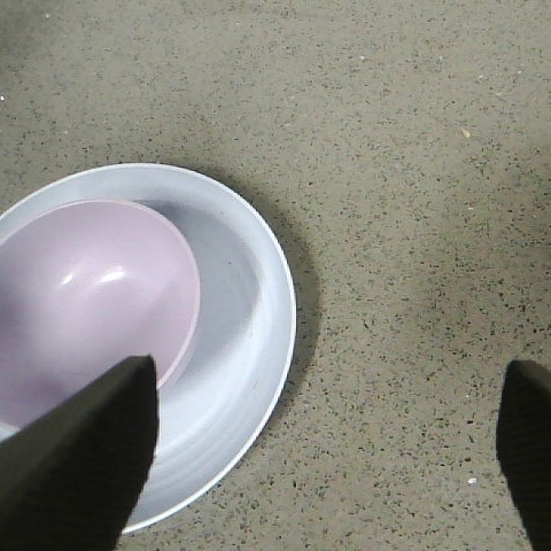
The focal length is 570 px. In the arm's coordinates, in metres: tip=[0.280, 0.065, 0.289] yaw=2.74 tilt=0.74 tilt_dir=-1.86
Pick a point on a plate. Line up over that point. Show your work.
Plate: pixel (215, 410)
Spot straight below the gripper: (365, 444)
Offset right in the image ~ -0.085 m
Offset up in the image ~ 0.018 m
Image right, in the arm's axes = (cos(yaw), sin(yaw)) = (cos(2.74), sin(2.74)) = (-0.920, 0.391)
Image up, in the arm's axes = (-sin(yaw), cos(yaw)) = (-0.391, -0.920)
Move = offset right * image right + offset up * image up = -0.085 * (-0.920, 0.391) + 0.018 * (-0.391, -0.920) = (0.071, -0.050) m
Target = tip + move = (0.280, 0.065) + (0.071, -0.050) = (0.351, 0.015) m
Length of the move = sqrt(0.071**2 + (-0.050)**2) = 0.087 m
Lined up before moving (within 0.02 m)? 0.087 >= 0.02, so no
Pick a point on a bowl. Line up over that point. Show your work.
Bowl: pixel (90, 286)
Spot straight below the gripper: (365, 444)
Offset right in the image ~ -0.172 m
Offset up in the image ~ 0.094 m
Image right, in the arm's axes = (cos(yaw), sin(yaw)) = (cos(2.74), sin(2.74)) = (-0.920, 0.391)
Image up, in the arm's axes = (-sin(yaw), cos(yaw)) = (-0.391, -0.920)
Move = offset right * image right + offset up * image up = -0.172 * (-0.920, 0.391) + 0.094 * (-0.391, -0.920) = (0.121, -0.154) m
Target = tip + move = (0.280, 0.065) + (0.121, -0.154) = (0.401, -0.089) m
Length of the move = sqrt(0.121**2 + (-0.154)**2) = 0.196 m
Lined up before moving (within 0.02 m)? 0.196 >= 0.02, so no
